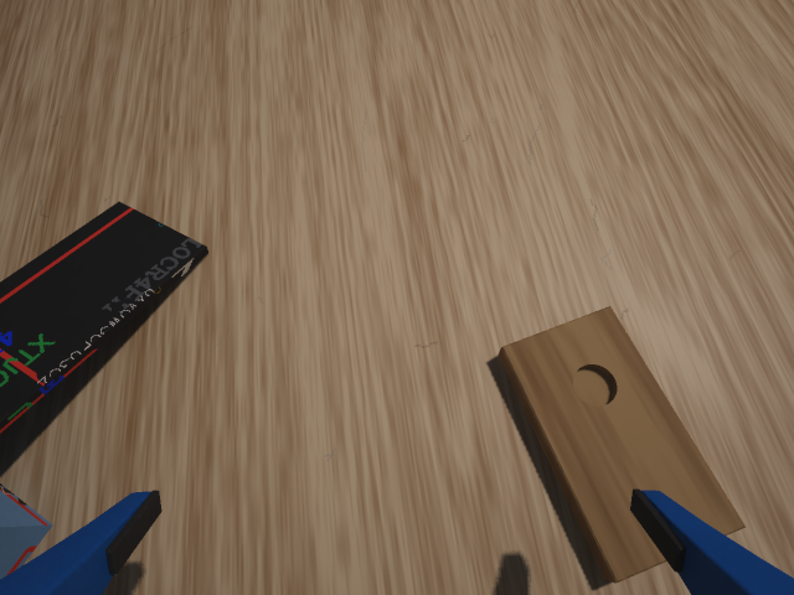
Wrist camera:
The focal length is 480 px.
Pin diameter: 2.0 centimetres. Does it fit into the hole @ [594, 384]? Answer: No
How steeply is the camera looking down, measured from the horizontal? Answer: Approximately 66 deg
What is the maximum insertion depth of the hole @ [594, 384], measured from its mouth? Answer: Approximately 0.3 centimetres
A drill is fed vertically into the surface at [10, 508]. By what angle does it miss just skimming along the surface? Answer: Approximately 0 deg
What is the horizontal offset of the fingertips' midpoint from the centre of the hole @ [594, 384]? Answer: Approximately 6.6 centimetres
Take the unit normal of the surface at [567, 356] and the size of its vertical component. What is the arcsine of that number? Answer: Approximately 90 deg
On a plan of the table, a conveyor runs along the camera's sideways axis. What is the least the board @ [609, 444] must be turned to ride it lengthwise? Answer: Approximately 70 deg
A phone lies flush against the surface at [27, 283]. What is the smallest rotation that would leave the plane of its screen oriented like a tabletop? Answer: Approximately 16 deg
